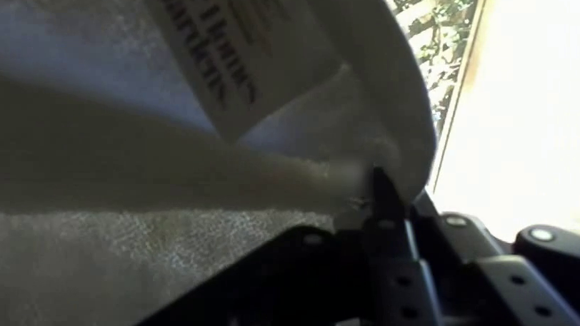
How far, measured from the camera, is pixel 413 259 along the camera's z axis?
4.18 inches

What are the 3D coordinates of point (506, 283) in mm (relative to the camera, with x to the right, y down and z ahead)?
(40, 22, 97)

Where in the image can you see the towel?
[32,140]

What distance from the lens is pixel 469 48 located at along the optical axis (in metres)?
1.484

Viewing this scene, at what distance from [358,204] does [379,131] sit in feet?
0.076

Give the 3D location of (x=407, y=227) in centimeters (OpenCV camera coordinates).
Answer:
(2.8, 1.5, 12.7)

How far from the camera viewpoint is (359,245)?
0.126 meters

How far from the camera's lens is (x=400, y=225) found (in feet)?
0.417

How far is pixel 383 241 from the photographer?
120 millimetres

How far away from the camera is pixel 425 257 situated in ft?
0.417

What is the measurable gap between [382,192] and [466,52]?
145.7 centimetres

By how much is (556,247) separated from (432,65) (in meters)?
1.474

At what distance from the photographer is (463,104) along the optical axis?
1522 mm

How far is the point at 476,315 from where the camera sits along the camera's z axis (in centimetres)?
10.2
